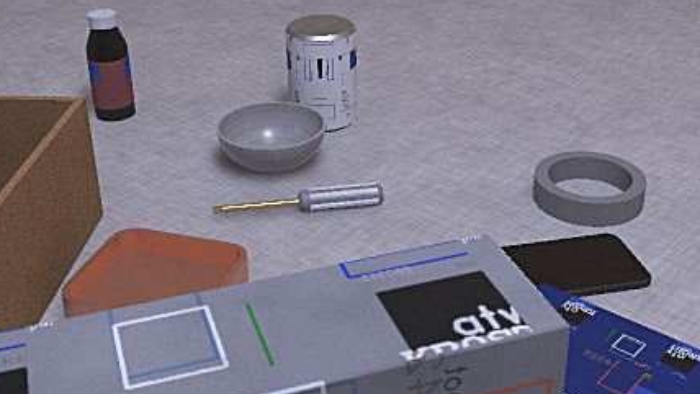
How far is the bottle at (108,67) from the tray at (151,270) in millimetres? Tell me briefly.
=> Just about 319 millimeters.
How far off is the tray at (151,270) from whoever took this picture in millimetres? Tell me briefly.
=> About 819 millimeters from the camera.
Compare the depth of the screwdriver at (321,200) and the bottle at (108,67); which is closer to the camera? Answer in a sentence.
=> Pretty sure it's the screwdriver.
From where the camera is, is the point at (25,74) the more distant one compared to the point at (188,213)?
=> yes
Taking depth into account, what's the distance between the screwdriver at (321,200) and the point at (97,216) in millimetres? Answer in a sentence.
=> They're about 205 millimeters apart.
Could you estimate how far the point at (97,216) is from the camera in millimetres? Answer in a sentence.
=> The point at (97,216) sits about 887 millimeters away.
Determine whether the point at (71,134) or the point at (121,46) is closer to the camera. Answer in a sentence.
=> The closer one is the point at (71,134).
